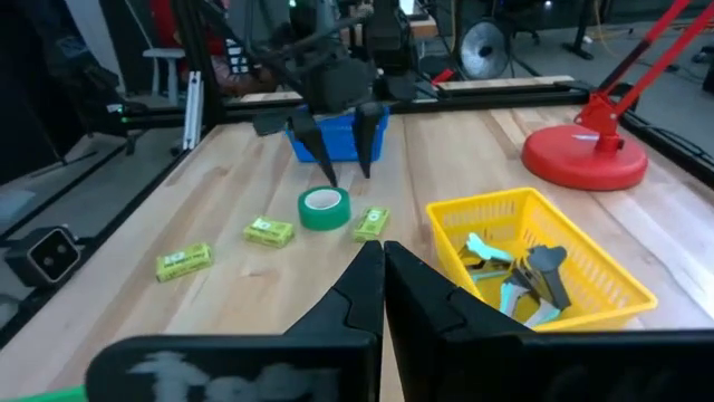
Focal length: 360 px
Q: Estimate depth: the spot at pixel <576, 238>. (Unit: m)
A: Around 0.303 m.
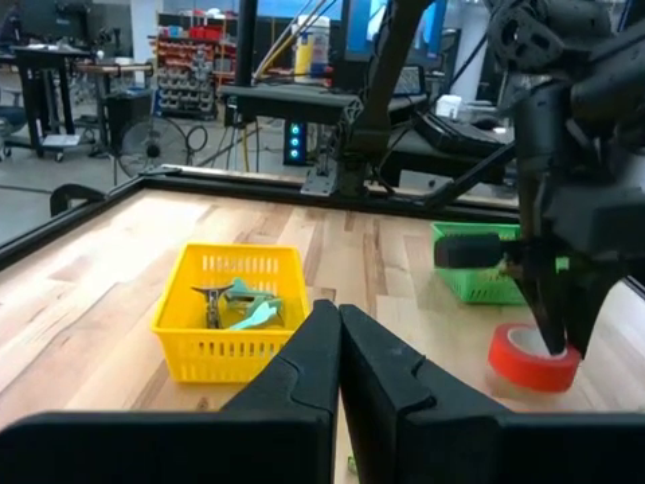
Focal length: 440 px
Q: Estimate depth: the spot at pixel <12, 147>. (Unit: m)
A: Around 3.428 m.
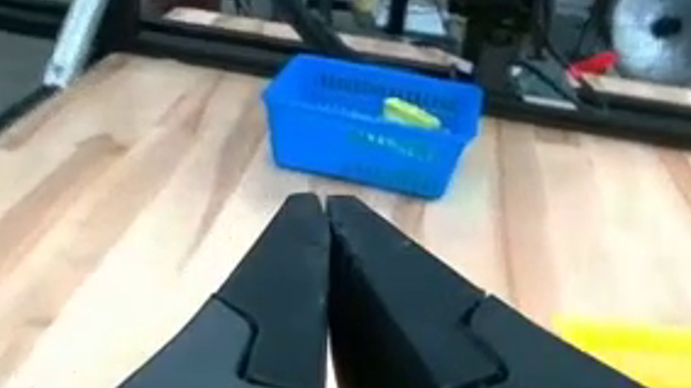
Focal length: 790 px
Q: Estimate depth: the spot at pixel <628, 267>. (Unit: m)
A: Around 0.544 m.
